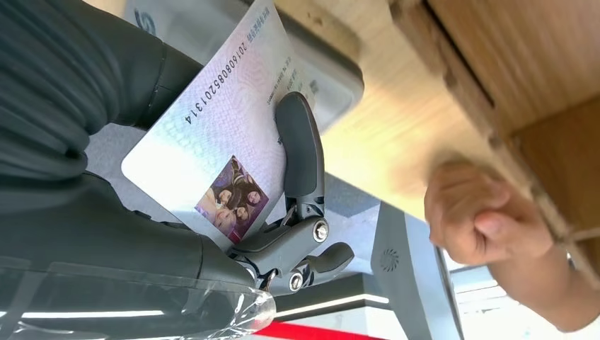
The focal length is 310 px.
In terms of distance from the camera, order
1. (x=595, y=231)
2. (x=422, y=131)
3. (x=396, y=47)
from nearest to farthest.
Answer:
(x=595, y=231) → (x=396, y=47) → (x=422, y=131)

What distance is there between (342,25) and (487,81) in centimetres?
8.3

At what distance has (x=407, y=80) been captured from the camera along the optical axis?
20.4cm

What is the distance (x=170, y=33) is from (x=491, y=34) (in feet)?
0.459

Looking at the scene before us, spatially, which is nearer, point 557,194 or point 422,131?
point 557,194

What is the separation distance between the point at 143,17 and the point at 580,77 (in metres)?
0.186

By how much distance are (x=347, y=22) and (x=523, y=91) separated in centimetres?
9.5

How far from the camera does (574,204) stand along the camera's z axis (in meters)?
0.112

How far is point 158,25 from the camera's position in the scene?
5.54 inches

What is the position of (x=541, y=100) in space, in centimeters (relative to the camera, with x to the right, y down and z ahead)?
(10.3, -3.2, 12.9)

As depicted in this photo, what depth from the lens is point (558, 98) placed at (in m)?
0.126

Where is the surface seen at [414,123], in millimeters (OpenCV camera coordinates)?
(90, -39, 237)

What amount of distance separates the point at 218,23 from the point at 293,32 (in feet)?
0.119

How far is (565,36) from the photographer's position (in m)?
0.113

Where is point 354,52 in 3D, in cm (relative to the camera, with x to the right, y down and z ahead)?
(3.4, -7.5, 18.7)

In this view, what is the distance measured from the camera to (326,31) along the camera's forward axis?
0.176 m

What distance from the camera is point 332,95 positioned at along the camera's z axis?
174 millimetres

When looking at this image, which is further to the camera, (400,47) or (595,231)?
(400,47)

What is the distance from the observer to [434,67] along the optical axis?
0.088 m

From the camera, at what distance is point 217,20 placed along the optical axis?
0.140m

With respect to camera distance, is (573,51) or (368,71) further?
(368,71)

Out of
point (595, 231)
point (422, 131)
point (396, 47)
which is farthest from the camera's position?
point (422, 131)
